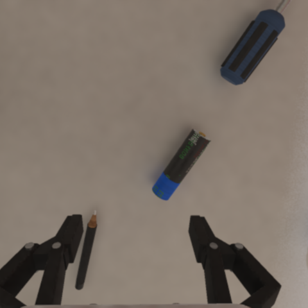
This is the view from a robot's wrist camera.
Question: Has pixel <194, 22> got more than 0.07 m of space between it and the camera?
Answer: Yes.

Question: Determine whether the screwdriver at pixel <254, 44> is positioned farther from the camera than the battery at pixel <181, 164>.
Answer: No.

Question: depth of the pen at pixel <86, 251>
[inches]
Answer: 8.9 in.

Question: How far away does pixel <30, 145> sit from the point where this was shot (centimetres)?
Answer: 18.6 cm.

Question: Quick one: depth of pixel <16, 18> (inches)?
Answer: 5.9 in.

